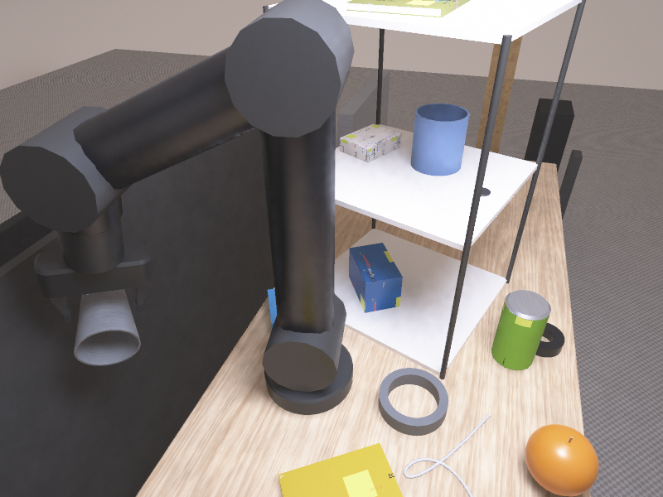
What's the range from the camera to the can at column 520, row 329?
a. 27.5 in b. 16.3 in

a

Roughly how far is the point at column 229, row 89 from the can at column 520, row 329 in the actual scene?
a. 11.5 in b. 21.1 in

b

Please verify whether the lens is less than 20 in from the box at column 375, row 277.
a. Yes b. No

b

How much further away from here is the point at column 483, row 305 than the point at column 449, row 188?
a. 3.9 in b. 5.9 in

b

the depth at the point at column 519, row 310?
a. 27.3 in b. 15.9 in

a

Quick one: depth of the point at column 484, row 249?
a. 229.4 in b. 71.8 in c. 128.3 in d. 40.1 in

d

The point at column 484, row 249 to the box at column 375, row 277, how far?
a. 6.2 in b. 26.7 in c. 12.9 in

c

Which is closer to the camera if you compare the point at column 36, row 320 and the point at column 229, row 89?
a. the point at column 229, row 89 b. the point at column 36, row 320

a

